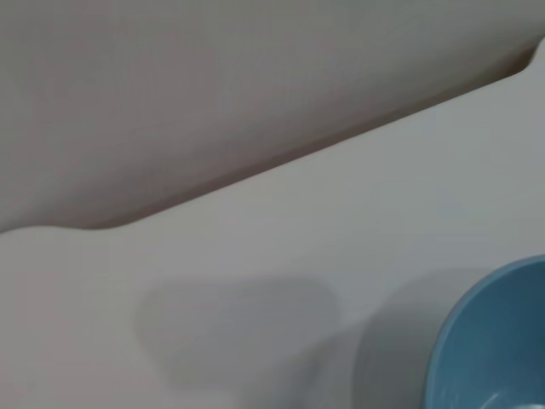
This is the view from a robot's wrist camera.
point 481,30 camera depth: 0.375 m
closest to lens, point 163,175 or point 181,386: point 181,386
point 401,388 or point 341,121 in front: point 401,388
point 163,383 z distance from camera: 0.253 m
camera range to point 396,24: 0.324 m
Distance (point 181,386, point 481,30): 0.314 m
